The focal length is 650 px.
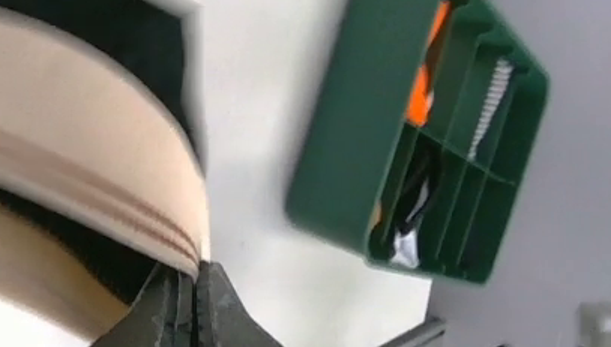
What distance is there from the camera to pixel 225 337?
0.309 feet

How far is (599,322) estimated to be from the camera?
34.2cm

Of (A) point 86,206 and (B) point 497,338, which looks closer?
(A) point 86,206

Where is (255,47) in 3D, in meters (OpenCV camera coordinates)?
(-0.038, -0.091, 0.475)

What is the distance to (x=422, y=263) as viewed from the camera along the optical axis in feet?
2.076

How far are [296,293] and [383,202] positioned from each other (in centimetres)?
11.9

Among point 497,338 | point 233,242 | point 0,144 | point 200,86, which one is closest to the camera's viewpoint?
point 0,144

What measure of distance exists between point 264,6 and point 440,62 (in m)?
0.192

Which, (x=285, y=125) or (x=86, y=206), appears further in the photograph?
(x=285, y=125)

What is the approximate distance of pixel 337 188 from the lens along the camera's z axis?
0.515 m

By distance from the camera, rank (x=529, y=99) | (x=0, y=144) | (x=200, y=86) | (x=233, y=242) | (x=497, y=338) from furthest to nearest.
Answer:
(x=497, y=338) → (x=529, y=99) → (x=233, y=242) → (x=200, y=86) → (x=0, y=144)

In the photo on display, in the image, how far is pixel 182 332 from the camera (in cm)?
9.7

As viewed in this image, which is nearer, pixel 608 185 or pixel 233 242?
pixel 233 242

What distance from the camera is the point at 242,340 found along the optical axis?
0.308ft

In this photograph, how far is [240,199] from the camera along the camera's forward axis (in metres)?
0.498

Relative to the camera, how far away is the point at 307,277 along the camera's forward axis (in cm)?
60.1

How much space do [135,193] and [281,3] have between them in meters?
0.377

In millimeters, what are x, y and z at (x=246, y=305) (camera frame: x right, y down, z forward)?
(-51, 110, 536)

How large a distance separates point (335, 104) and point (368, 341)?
0.317 metres

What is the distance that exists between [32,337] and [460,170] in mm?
425

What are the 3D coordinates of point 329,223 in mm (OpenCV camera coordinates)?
(16, 39, 515)

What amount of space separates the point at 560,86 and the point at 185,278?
74.4 centimetres

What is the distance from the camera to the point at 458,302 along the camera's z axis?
2.939ft
